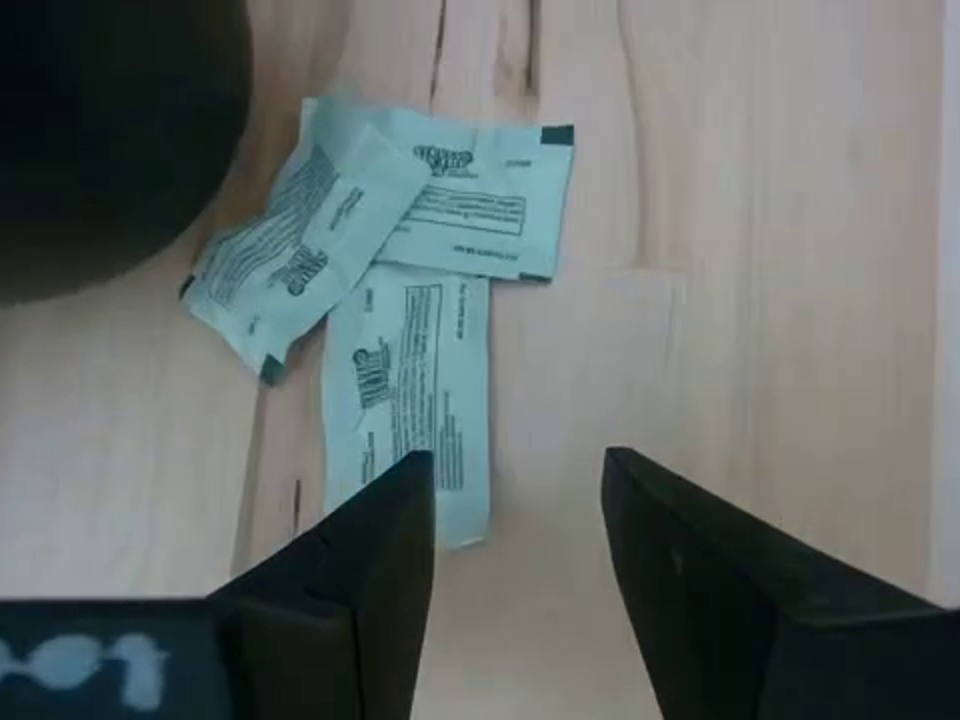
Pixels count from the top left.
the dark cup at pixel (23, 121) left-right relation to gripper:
Left
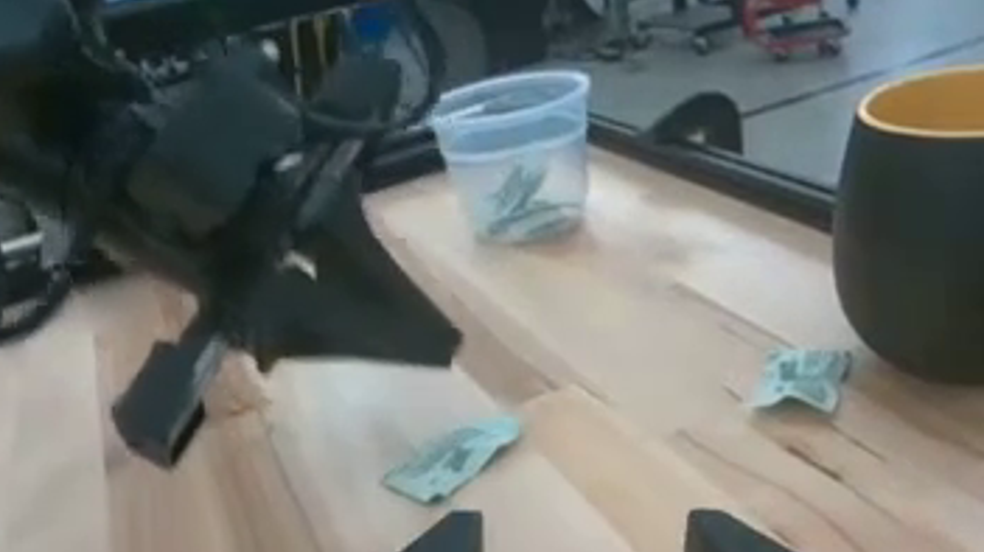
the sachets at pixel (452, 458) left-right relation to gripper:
Left
